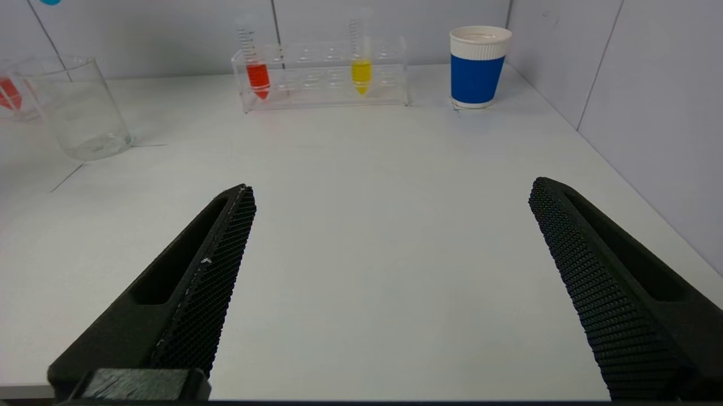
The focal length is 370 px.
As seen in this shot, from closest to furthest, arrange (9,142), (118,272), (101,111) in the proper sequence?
(118,272) → (101,111) → (9,142)

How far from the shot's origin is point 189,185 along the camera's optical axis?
38.8cm

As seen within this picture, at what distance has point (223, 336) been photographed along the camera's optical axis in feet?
0.799

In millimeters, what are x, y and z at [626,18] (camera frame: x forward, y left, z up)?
(355, -254, 185)

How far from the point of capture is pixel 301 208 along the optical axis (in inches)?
13.69

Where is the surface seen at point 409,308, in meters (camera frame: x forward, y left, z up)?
(0.255, -0.031, -0.070)

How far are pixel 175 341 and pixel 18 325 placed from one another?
28.6 centimetres

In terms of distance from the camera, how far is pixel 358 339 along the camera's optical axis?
0.780ft

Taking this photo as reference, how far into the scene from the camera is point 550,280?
10.56 inches

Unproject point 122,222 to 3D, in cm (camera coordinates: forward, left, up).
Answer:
(34.3, 22.7, -1.4)

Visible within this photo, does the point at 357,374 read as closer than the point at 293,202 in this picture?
Yes

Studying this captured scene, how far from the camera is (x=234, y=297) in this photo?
26.9cm

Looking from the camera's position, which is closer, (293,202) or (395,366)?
(395,366)

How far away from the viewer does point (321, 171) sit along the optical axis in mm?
398

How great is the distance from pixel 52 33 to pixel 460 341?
814 mm

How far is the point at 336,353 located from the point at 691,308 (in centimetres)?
19.2

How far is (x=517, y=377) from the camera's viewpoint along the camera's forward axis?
213 mm

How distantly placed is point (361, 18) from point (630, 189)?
0.485m

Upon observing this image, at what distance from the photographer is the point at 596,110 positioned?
406 mm

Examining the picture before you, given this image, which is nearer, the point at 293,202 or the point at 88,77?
the point at 293,202

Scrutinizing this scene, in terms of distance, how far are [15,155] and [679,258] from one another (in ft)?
2.327

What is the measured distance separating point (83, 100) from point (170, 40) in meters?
0.294

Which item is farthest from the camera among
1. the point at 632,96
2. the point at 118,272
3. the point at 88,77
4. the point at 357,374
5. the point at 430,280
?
the point at 88,77
